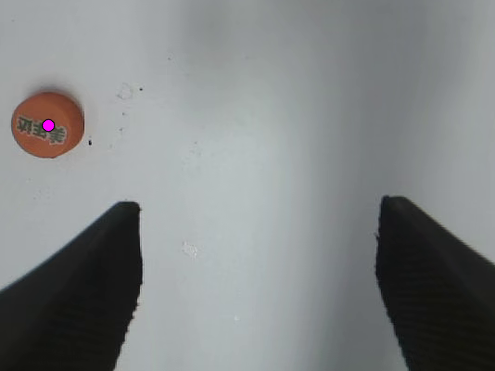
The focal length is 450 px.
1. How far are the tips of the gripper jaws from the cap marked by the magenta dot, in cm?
12.2
